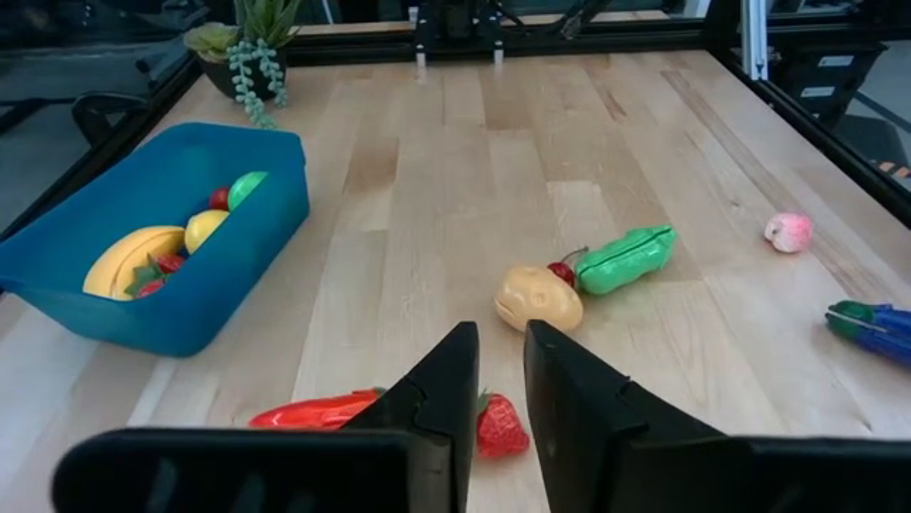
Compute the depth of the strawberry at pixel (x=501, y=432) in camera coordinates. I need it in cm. 23.3 centimetres
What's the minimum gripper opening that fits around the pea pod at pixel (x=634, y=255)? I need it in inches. 1.1 inches
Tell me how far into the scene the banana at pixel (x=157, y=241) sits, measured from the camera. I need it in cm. 33.9 centimetres
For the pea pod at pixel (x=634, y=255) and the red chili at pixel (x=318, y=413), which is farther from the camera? the pea pod
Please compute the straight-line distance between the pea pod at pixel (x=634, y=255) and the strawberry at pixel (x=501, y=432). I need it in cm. 15.7 centimetres
